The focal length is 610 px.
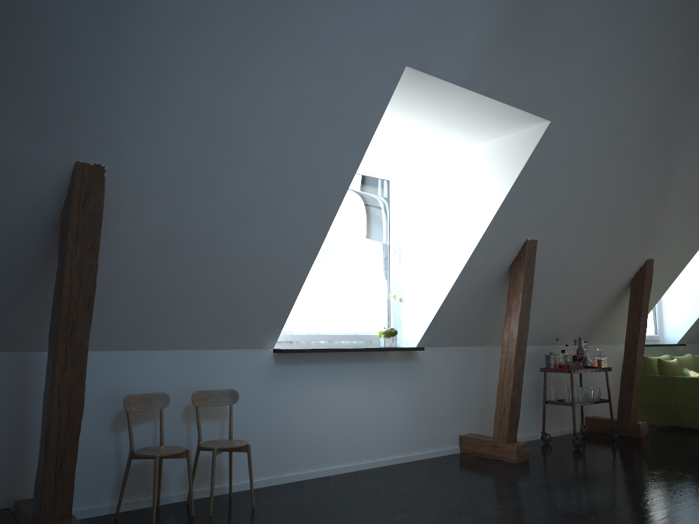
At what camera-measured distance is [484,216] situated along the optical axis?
15.7ft

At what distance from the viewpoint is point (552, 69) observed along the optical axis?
4063 mm

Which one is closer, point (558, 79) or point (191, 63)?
point (191, 63)

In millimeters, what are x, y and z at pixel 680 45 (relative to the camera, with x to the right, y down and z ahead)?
(2496, -1636, 4569)

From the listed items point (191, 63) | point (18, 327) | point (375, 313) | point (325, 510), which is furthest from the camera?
point (375, 313)

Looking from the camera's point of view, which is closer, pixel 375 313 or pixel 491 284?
pixel 491 284

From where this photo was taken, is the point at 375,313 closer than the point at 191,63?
No

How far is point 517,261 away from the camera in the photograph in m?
5.16

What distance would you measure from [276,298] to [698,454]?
4144mm

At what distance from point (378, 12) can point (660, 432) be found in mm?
5755

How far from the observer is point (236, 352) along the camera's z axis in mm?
4187

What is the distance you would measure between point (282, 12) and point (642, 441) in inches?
215

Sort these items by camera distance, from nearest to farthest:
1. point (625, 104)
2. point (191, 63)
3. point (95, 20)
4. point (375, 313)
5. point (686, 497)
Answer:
point (95, 20) → point (191, 63) → point (686, 497) → point (625, 104) → point (375, 313)

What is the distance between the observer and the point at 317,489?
4.15 meters

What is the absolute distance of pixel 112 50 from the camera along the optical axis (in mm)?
2676

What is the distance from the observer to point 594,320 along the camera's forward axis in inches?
262

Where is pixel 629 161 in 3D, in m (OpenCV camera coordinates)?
(2.39, -0.86, 5.16)

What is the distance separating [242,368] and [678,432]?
203 inches

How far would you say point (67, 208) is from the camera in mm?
2917

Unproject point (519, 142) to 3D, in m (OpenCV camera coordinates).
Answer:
(1.28, -0.90, 4.57)

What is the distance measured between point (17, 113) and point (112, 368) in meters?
1.65

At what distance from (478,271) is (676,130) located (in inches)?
84.1

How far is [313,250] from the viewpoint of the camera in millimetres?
3984
